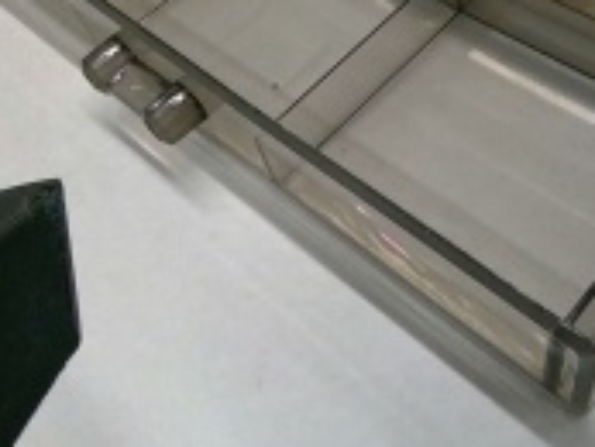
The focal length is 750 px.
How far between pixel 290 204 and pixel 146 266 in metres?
0.033

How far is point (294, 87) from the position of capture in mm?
183

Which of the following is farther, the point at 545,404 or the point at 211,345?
the point at 211,345

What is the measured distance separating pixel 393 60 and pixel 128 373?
0.090m

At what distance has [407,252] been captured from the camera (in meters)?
0.144

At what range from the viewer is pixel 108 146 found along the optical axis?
0.186 metres

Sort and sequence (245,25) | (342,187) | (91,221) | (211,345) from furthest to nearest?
1. (245,25)
2. (91,221)
3. (211,345)
4. (342,187)

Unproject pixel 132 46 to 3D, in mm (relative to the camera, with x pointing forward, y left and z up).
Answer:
(171, 37, 41)

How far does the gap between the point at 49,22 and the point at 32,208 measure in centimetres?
15.5

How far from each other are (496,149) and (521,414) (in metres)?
0.058

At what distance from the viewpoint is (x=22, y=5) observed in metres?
0.223

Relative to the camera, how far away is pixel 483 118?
0.166 metres

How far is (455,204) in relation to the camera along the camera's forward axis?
0.513 ft

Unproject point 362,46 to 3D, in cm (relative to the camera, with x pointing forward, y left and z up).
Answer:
(16.8, -1.5, 4.1)

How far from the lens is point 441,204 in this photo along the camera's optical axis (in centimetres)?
15.7

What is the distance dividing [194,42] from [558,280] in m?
0.113

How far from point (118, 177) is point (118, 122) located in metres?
0.017

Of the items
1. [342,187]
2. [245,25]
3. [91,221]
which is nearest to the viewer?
[342,187]

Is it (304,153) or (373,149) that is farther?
(373,149)

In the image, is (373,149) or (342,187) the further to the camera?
(373,149)

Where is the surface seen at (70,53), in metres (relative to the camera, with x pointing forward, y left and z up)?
(0.207, 0.061, 0.047)

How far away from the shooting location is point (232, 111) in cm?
14.9

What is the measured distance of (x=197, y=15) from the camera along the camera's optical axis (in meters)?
0.205
